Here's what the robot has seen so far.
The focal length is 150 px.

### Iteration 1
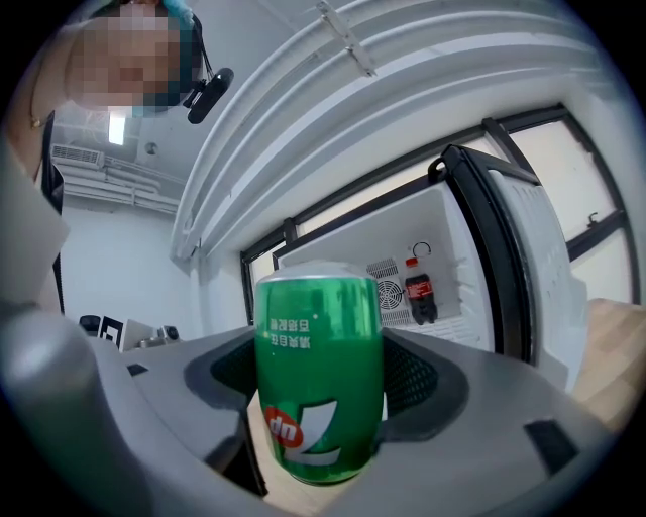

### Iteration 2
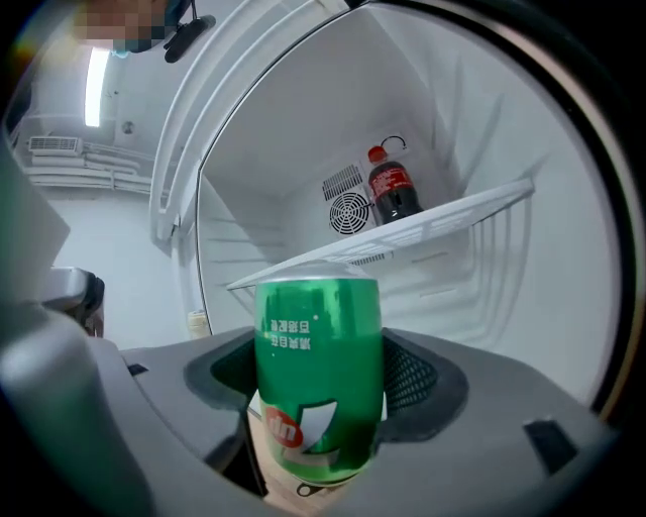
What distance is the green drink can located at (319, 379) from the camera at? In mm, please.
I'd estimate 52 millimeters.
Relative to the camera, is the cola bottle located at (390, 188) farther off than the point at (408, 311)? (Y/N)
N
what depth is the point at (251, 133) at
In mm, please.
It's about 195 millimeters away.
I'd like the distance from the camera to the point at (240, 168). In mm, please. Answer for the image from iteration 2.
254 millimeters from the camera.
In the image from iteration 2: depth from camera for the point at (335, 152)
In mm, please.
That's 278 millimeters.
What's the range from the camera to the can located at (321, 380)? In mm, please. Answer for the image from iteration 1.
It's roughly 50 millimeters from the lens.
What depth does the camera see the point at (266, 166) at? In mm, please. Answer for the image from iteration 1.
957 millimeters from the camera.
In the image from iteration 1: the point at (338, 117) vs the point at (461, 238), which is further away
The more distant is the point at (338, 117).
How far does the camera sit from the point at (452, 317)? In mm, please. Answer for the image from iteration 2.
It's about 182 millimeters away.
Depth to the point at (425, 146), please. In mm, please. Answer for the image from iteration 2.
Roughly 181 millimeters.
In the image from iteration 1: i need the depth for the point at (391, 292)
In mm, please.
Looks like 388 millimeters.
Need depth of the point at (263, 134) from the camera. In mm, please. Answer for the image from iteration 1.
Estimated at 690 millimeters.
